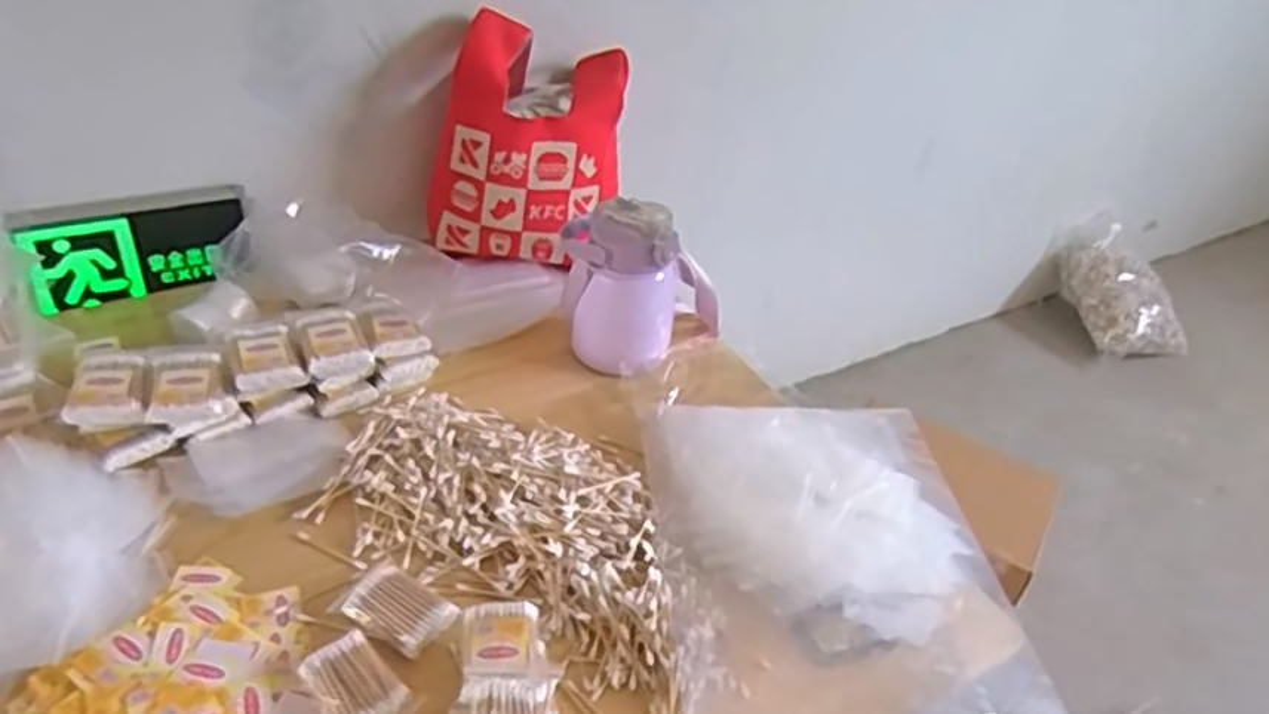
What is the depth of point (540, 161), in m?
0.971
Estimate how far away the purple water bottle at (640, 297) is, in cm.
91.1
